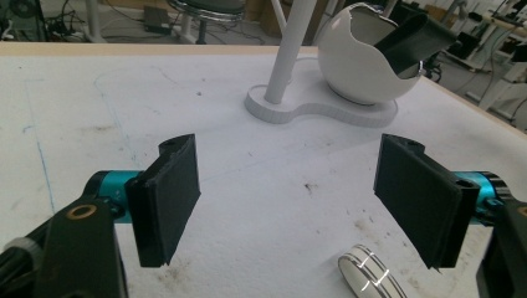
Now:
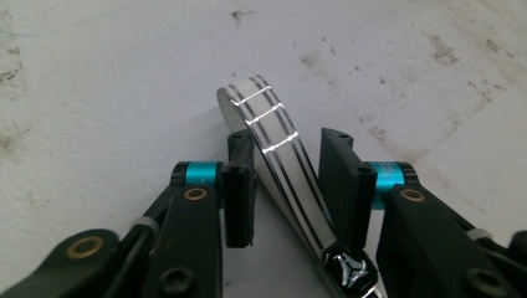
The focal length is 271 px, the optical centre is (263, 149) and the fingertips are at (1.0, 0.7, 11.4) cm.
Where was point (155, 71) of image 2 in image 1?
[267, 223]
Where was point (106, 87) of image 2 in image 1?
[236, 232]
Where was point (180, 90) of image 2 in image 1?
[287, 240]
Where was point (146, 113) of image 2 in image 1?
[268, 256]
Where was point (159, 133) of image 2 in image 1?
[281, 273]
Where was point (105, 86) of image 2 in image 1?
[235, 231]
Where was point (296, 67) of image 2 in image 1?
[353, 230]
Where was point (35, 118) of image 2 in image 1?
[191, 254]
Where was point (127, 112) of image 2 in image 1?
[255, 254]
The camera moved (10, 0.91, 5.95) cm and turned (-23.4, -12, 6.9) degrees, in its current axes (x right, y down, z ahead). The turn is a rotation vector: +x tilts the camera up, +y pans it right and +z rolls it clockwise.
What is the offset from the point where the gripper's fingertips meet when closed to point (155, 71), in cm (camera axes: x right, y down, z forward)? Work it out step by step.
Same point in image 1: (267, 223)
Lens distortion: small
Corrected for the turn = (267, 223) rotated by (23.4, 12, -6.9) degrees = (327, 106)
Parallax in x = 327 - 155 = 172 px
Pixels from centre = 327 - 263 = 64 px
Depth = (focal length · move right - pixels from centre · move ahead) / parallax = (271 · 10 - 64 · 5.95) / 172 = (2710 - 380.8) / 172 = 2329.2 / 172 = 13.5 cm
Right of the camera = (x - centre x) · depth / focal length = (155 - 263) · 13.5 / 271 = -5.4 cm
Down from the camera = (y - centre y) · depth / focal length = (71 - 149) · 13.5 / 271 = -3.9 cm
From the fingertips = (right, down, depth) - fingertips = (-5.4, -3.9, 13.5) - (1.0, 0.7, 11.4) = (-6.4, -4.6, 2.1) cm
Between the fingers? no
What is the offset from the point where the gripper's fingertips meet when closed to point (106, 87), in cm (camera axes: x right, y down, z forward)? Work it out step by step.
Same point in image 1: (236, 232)
Lens distortion: small
Corrected for the turn = (236, 232) rotated by (23.4, 12, -6.9) degrees = (297, 118)
Parallax in x = 297 - 106 = 191 px
Pixels from centre = 297 - 263 = 34 px
Depth = (focal length · move right - pixels from centre · move ahead) / parallax = (271 · 10 - 34 · 5.95) / 191 = (2710 - 202.3) / 191 = 2507.7 / 191 = 13.1 cm
Right of the camera = (x - centre x) · depth / focal length = (106 - 263) · 13.1 / 271 = -7.6 cm
Down from the camera = (y - centre y) · depth / focal length = (87 - 149) · 13.1 / 271 = -3.0 cm
From the fingertips = (right, down, depth) - fingertips = (-7.6, -3.0, 13.1) - (1.0, 0.7, 11.4) = (-8.6, -3.7, 1.7) cm
Between the fingers? no
